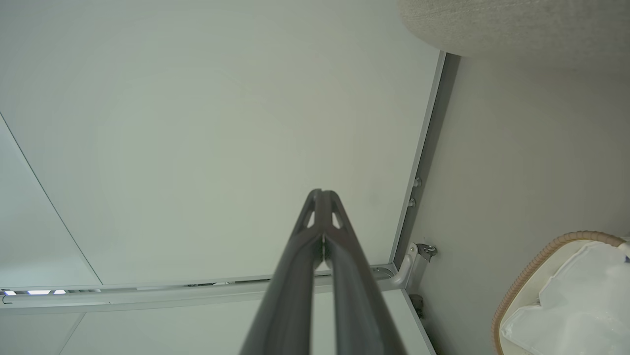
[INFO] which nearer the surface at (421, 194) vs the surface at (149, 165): The surface at (149, 165)
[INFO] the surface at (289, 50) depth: 612mm
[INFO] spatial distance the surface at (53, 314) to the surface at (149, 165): 685mm
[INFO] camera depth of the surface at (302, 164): 781mm
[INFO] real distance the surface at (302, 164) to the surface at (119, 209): 608mm
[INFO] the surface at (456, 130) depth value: 733mm
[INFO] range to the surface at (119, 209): 764mm
